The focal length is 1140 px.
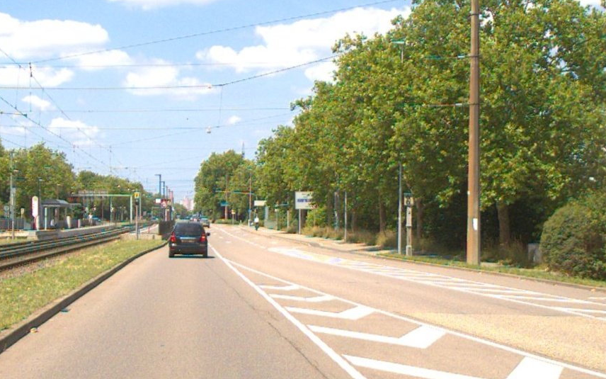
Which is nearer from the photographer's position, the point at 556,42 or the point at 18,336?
the point at 18,336

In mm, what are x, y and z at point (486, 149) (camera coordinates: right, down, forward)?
(8155, -1712, 51870)

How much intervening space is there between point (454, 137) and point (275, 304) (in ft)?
114

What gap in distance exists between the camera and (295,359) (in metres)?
13.2

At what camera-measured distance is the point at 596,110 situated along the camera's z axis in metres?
51.8

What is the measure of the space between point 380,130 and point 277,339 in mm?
41764

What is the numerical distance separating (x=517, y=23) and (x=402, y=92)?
608cm

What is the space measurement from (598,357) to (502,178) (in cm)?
3749

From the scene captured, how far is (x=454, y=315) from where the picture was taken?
20961 millimetres

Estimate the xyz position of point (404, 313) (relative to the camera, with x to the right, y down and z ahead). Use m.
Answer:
(1.81, 2.13, 20.72)

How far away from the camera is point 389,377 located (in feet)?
38.9

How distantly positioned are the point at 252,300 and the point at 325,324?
555cm

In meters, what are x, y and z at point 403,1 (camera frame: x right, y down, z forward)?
(4.84, -8.72, 56.57)

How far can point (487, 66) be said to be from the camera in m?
52.5

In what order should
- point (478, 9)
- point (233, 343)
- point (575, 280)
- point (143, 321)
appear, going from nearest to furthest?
point (233, 343)
point (143, 321)
point (575, 280)
point (478, 9)

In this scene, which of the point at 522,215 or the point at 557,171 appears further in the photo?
the point at 522,215

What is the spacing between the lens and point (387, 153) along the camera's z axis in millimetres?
56430

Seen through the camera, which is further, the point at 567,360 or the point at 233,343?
the point at 233,343

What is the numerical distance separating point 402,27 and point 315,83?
1216 cm

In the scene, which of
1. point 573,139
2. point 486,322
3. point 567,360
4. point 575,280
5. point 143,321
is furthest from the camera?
point 573,139

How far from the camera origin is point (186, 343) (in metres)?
14.7

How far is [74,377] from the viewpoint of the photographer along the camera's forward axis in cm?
1118

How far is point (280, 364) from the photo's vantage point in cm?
1285
